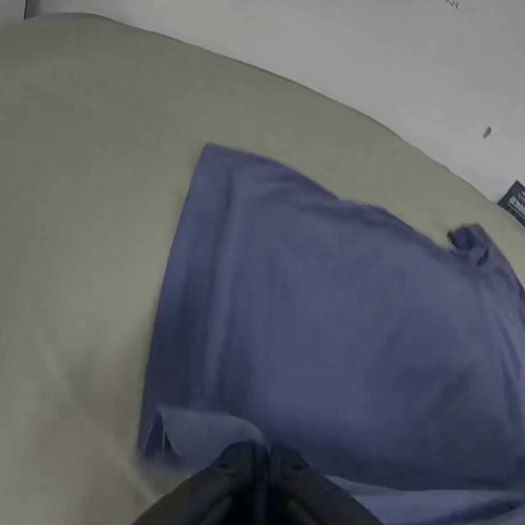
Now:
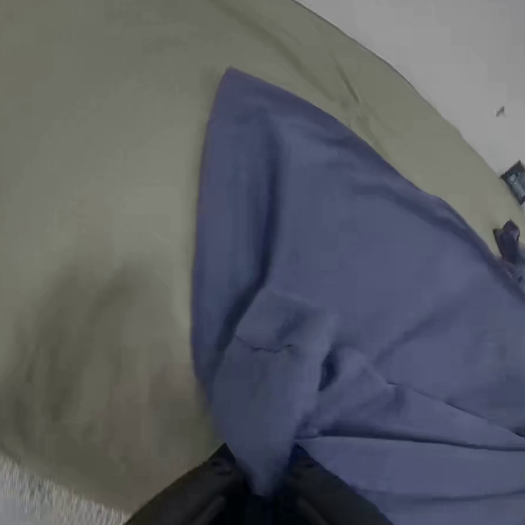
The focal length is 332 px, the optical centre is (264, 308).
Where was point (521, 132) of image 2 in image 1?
[513, 149]
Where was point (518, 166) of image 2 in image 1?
[516, 186]
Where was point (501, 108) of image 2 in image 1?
[488, 129]
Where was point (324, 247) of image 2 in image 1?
hidden
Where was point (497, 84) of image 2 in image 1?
[477, 103]
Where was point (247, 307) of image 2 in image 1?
out of view
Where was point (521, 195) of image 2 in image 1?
out of view
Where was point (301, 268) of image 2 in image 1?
out of view
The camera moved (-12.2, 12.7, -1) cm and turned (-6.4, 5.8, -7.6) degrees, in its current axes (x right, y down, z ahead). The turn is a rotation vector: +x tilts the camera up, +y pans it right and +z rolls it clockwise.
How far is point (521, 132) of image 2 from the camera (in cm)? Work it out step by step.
Same point in image 1: (513, 149)
Lens distortion: too large to triangulate
Estimated depth ≈ 88.5 cm
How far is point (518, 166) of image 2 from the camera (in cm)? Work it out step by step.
Same point in image 1: (516, 186)
Lens distortion: too large to triangulate
Estimated depth ≈ 99.5 cm
